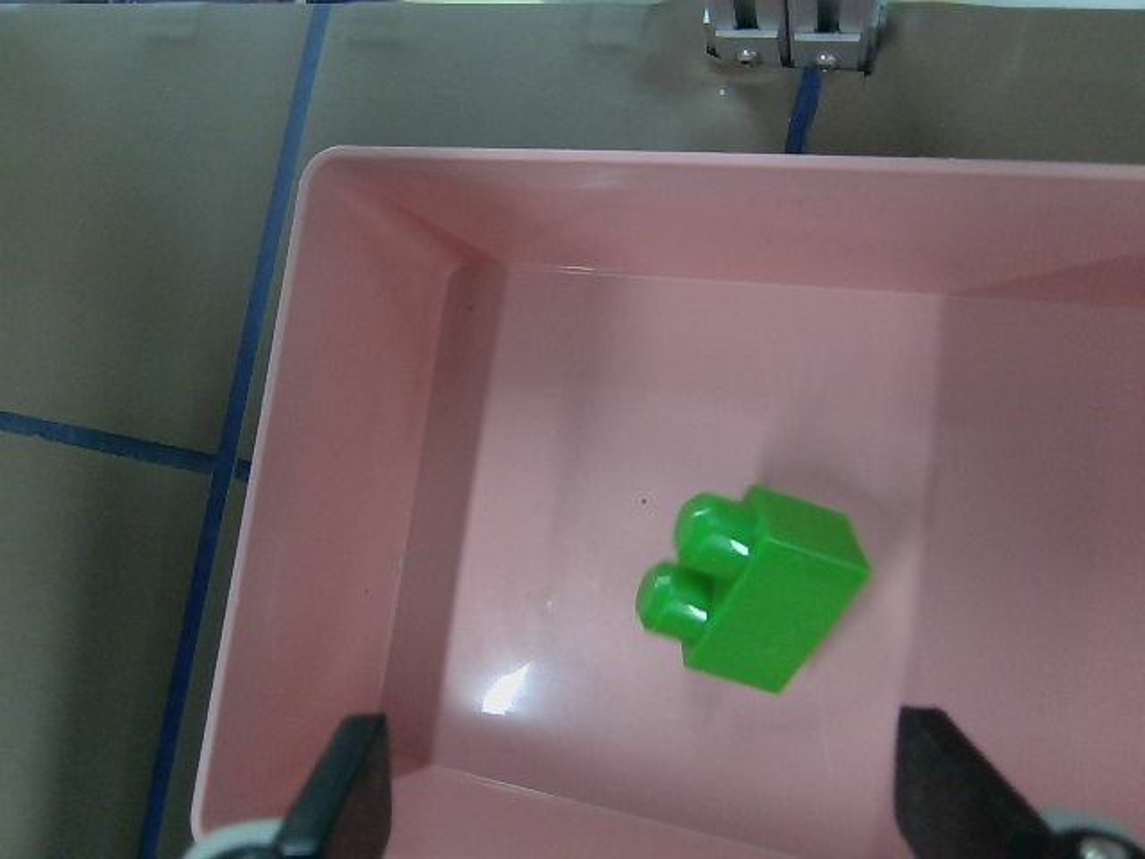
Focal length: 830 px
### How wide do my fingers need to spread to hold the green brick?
61 mm

